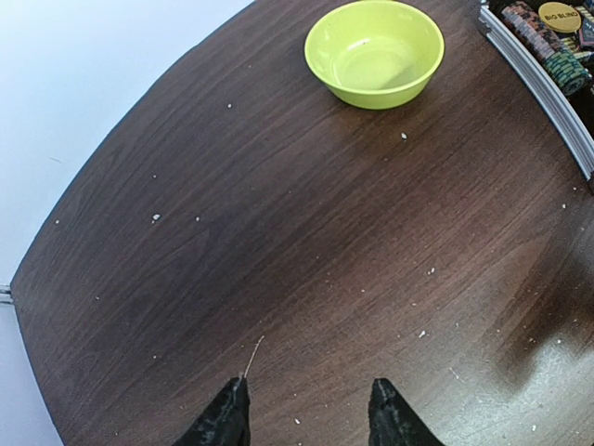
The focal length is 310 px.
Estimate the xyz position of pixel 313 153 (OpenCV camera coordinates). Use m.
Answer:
(0.007, -0.068, 0.265)

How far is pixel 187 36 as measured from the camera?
1.089 feet

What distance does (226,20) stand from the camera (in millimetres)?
341

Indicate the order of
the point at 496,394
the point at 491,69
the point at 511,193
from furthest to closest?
1. the point at 491,69
2. the point at 511,193
3. the point at 496,394

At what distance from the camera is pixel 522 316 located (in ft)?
0.63

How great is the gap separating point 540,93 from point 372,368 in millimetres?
278

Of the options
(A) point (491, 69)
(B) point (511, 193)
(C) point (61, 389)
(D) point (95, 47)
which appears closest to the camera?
(B) point (511, 193)

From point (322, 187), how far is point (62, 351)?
0.40 metres

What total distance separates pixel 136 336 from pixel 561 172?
43.1 centimetres

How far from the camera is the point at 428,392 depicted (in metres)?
0.20

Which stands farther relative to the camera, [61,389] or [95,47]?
[61,389]

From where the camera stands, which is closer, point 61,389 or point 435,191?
point 435,191

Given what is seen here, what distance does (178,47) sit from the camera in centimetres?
33.7

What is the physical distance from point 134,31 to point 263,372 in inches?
15.55

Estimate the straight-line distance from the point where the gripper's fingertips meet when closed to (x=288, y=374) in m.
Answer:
0.15

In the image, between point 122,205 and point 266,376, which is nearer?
point 266,376

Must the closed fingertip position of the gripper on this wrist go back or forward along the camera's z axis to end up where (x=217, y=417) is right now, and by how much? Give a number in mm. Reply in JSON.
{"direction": "back", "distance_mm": 25}

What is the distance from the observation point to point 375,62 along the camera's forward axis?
0.26 metres

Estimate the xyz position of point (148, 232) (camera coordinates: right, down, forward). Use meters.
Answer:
(-0.164, 0.000, 0.299)

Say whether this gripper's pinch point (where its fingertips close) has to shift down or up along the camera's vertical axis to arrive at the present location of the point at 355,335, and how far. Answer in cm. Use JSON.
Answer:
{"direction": "down", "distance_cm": 2.5}

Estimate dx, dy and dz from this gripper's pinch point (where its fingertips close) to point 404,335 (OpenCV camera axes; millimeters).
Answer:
(73, 24, 123)

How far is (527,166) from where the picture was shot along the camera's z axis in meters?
0.21

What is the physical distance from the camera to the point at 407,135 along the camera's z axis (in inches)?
9.67

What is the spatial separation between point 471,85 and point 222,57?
0.904 feet

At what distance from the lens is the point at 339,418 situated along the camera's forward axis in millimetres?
215

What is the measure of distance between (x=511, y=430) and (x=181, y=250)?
0.33 metres

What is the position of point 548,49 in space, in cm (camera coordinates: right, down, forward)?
(21.3, -16.0, 18.3)
